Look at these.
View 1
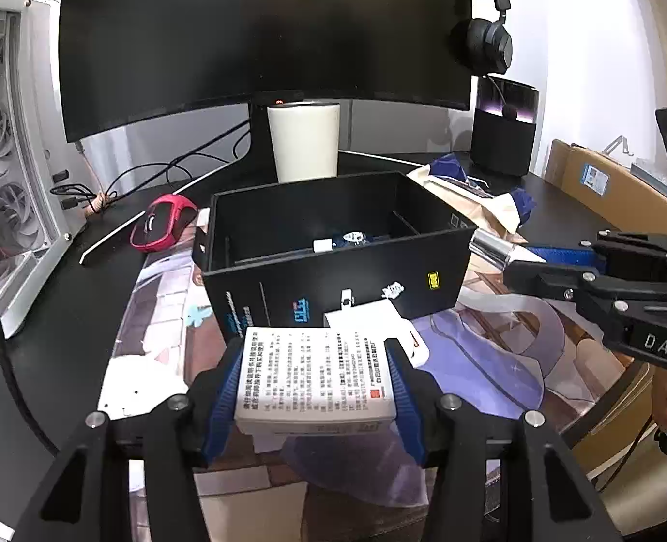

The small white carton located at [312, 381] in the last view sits 100 mm from the camera.
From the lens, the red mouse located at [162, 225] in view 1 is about 289 mm away.
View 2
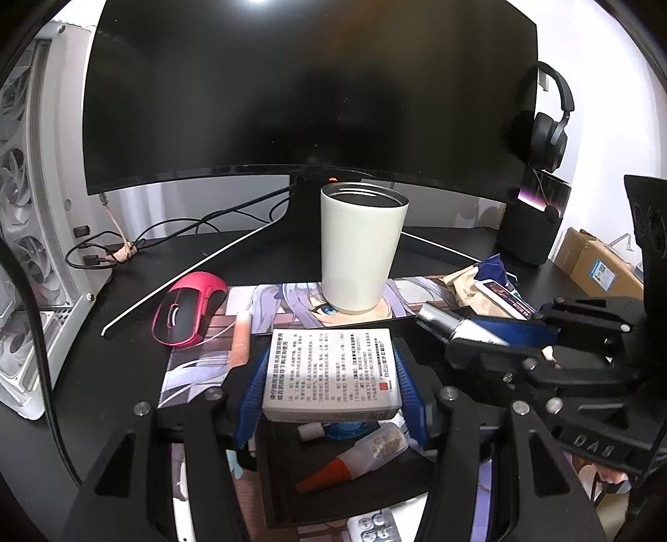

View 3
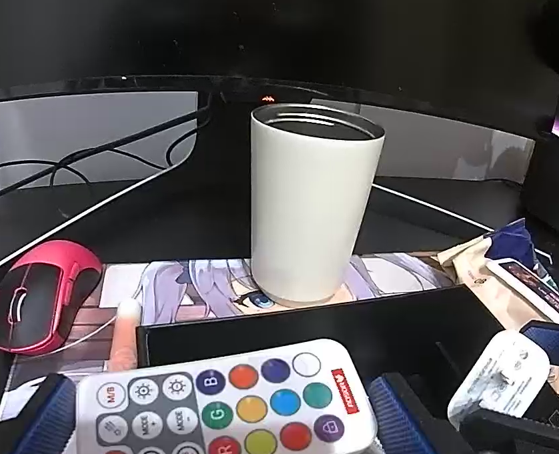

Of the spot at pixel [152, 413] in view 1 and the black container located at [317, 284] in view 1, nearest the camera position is the spot at pixel [152, 413] in view 1.
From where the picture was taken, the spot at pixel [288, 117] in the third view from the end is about 279 mm away.
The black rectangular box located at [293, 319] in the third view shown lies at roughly 181 mm from the camera.
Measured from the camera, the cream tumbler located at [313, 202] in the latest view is 240 mm away.
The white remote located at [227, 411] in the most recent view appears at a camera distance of 105 mm.
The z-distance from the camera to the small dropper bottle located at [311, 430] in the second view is 156 mm.
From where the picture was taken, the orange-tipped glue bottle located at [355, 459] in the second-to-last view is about 136 mm away.
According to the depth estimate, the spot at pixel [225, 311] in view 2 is 273 mm from the camera.
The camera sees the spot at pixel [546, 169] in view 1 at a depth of 556 mm.
